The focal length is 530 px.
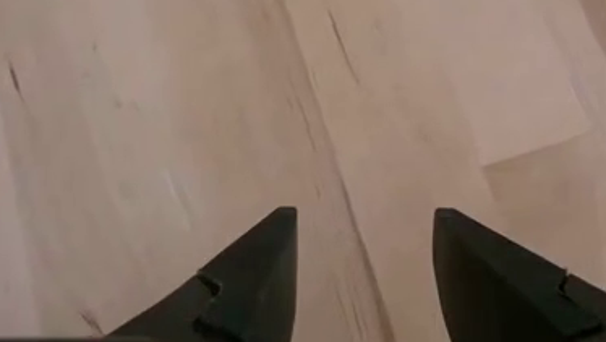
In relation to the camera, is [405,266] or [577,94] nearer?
[405,266]

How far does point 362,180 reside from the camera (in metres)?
0.167

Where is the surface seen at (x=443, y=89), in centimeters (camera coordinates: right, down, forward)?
(4.9, -2.8, 17.8)

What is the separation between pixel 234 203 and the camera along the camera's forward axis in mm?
160

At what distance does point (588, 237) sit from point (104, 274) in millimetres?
155

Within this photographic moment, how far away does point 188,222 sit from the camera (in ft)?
0.515

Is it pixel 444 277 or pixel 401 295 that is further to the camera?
pixel 401 295

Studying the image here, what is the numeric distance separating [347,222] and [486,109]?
0.064 metres

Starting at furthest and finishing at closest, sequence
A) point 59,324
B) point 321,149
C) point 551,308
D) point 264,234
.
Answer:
point 321,149, point 59,324, point 264,234, point 551,308

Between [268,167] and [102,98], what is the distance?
5.5 centimetres

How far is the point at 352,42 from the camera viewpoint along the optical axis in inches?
6.97

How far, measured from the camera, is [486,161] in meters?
0.176

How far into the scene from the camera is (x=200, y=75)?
0.167m

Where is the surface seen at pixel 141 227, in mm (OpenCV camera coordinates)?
(-46, 16, 155)

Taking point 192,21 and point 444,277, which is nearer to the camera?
point 444,277

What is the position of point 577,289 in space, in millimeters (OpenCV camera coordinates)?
(37, 16, 71)

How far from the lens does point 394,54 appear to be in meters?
0.178

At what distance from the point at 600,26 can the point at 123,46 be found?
174mm

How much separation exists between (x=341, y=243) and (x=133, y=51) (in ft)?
0.291

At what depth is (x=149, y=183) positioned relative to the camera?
0.517 feet

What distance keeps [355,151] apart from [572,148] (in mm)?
79

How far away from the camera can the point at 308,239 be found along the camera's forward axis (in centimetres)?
16.1

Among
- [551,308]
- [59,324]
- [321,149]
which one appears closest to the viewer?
[551,308]
